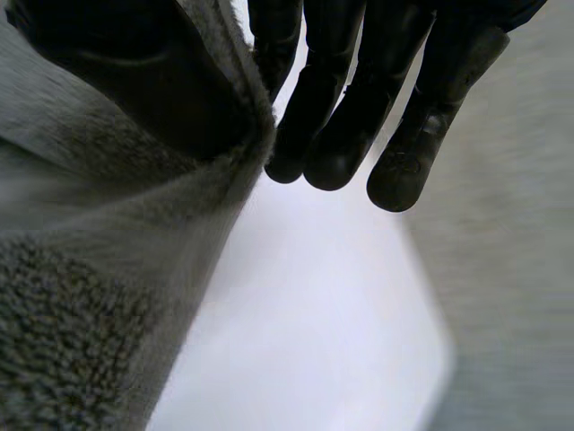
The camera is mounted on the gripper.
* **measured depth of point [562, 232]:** 50.7cm
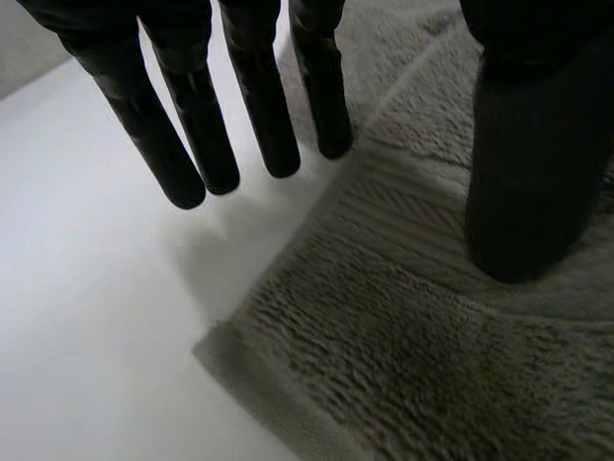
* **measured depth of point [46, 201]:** 40.1cm
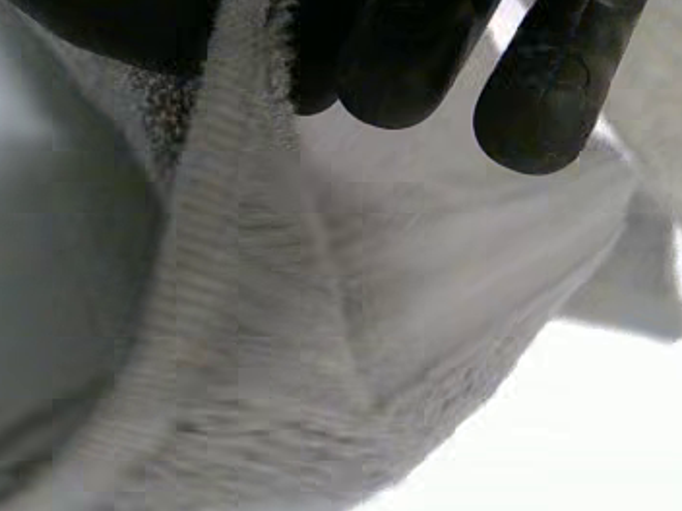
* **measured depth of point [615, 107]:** 61.6cm
